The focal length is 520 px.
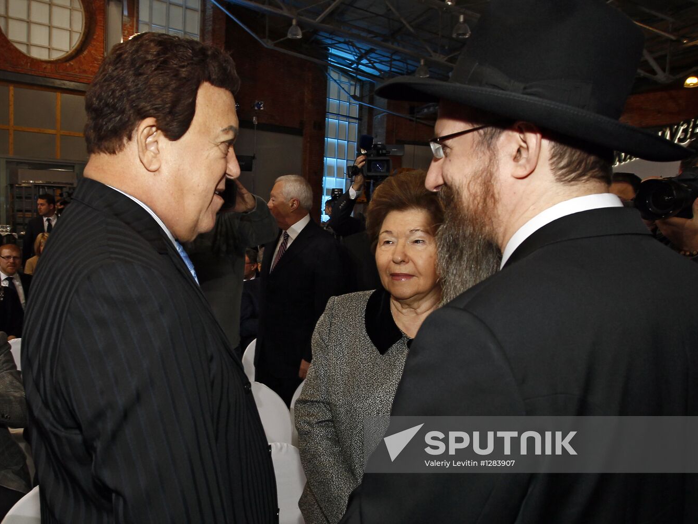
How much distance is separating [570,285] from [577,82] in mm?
397

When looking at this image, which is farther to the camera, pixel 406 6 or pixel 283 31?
pixel 283 31

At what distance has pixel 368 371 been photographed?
6.26ft

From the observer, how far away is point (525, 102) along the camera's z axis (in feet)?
3.02

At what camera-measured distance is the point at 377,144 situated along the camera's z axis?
454 centimetres

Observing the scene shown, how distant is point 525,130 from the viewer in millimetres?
1001

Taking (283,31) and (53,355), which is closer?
(53,355)

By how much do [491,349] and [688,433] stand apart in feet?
1.45

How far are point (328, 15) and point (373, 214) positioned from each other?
12.6 meters

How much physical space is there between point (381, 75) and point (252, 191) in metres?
6.11

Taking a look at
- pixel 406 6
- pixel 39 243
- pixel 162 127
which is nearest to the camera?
pixel 162 127

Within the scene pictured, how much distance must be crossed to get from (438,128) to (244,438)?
83cm

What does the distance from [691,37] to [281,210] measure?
10.8 metres

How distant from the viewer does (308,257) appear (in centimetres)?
396

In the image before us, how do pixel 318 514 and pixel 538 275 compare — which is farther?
pixel 318 514

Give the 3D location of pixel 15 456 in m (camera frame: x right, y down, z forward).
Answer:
(-1.54, 0.90, 2.42)

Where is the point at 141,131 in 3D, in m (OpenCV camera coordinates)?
(-0.48, -0.30, 1.21)

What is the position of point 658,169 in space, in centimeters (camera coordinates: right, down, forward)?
(649, -194, 1103)

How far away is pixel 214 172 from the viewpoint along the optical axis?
53.6 inches

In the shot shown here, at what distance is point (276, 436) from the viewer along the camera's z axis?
276 cm

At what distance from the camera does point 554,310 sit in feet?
2.65

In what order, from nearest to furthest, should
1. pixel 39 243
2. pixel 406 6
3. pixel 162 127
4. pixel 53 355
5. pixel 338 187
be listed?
pixel 53 355, pixel 162 127, pixel 39 243, pixel 406 6, pixel 338 187

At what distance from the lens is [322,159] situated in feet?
57.1
